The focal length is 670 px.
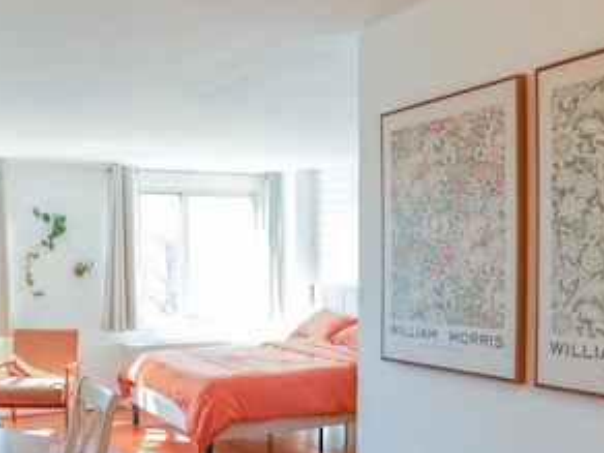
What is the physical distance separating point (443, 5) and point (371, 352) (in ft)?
4.08

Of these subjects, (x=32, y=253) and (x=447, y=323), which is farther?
(x=32, y=253)

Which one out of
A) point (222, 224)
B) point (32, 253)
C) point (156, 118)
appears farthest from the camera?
point (222, 224)

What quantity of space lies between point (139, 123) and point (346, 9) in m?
2.22

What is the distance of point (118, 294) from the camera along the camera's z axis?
636 cm

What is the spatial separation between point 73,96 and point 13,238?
2951 mm

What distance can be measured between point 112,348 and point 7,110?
3.21m

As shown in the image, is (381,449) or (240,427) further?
(240,427)

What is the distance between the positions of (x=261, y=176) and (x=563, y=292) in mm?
5614

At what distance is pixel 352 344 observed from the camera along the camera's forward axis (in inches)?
236

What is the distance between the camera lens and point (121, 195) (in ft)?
21.1

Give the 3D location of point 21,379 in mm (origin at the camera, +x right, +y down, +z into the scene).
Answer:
(-2355, 1287, 5280)

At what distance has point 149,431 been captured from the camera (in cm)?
554

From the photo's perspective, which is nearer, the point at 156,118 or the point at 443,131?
the point at 443,131

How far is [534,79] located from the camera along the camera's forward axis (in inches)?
84.4

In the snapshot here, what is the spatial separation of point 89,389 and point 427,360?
1.33 metres

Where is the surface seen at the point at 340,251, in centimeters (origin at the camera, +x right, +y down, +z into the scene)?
(36, 28, 726)

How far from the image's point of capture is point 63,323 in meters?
6.22

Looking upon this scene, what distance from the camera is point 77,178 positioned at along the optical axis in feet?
20.9

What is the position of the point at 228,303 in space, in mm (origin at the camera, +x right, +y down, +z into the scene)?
(-814, 842, 7311)

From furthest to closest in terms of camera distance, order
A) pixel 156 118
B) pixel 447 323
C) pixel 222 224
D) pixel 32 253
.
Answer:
1. pixel 222 224
2. pixel 32 253
3. pixel 156 118
4. pixel 447 323

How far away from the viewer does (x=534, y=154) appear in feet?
6.98

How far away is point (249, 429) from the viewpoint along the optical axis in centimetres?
460
